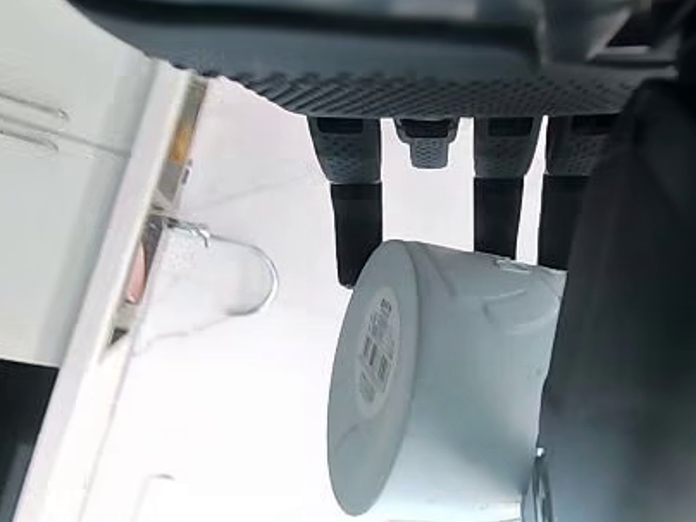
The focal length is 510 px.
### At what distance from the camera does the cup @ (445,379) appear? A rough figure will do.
86 millimetres

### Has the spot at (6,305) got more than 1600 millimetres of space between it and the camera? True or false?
false

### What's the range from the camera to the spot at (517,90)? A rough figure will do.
68 millimetres

